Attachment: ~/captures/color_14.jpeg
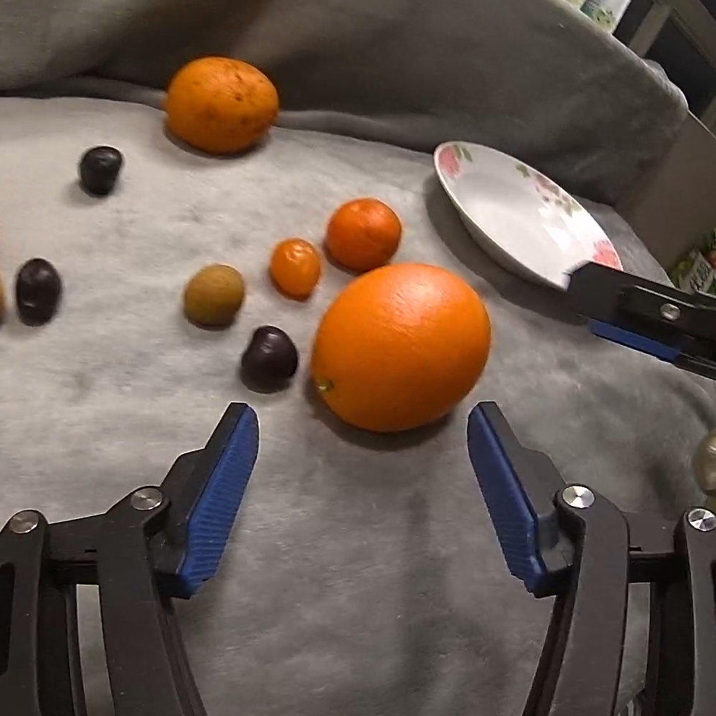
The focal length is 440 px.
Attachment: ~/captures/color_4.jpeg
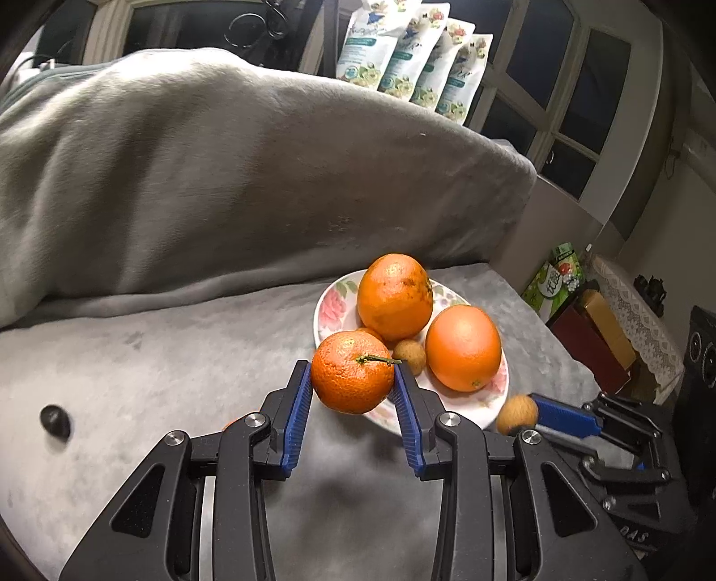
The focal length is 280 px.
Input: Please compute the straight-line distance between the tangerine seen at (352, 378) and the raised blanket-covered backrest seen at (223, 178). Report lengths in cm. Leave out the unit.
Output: 16.0
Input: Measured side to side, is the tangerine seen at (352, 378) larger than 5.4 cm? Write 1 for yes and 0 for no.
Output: 0
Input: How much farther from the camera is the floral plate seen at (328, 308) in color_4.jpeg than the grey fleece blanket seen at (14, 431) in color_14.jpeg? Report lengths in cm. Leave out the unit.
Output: 10.8
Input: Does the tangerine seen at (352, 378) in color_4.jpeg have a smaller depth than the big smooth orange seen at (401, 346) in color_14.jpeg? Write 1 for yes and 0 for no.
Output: 1
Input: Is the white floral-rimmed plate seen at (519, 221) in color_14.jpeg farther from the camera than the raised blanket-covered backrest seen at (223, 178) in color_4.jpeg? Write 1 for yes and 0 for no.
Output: 1
